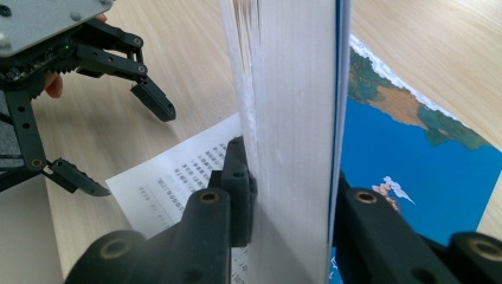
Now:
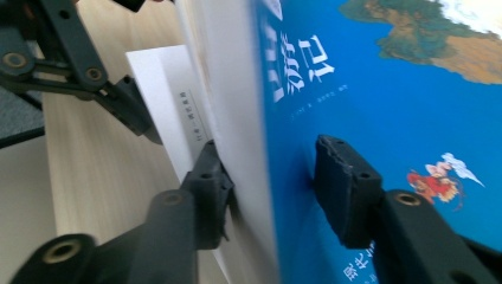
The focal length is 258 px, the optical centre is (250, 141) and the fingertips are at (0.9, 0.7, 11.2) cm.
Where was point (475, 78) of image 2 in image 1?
[399, 119]
